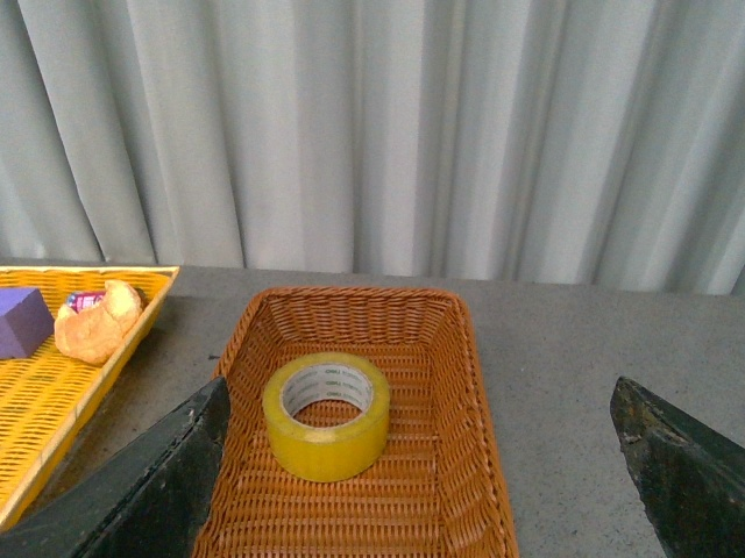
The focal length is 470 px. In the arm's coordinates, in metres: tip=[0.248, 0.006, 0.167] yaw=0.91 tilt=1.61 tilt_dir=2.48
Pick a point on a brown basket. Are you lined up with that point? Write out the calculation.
Brown basket: pixel (460, 466)
Going straight down, the gripper lands: below the image
Gap right in the image ≈ 0.057 m
Gap up in the image ≈ 0.185 m
Image right, in the arm's axes = (cos(yaw), sin(yaw)) = (cos(0.91), sin(0.91)) = (0.614, 0.790)
Image up, in the arm's axes = (-sin(yaw), cos(yaw)) = (-0.790, 0.614)
Move = gap right × image right + gap up × image up = 0.057 × (0.614, 0.790) + 0.185 × (-0.790, 0.614) = (-0.111, 0.159) m
Goal = tip + move = (0.248, 0.006) + (-0.111, 0.159) = (0.137, 0.165) m
Length of the move = √((-0.111)² + 0.159²) = 0.194 m
Lined up (within 0.02 m)? 0.194 ≥ 0.02, so no
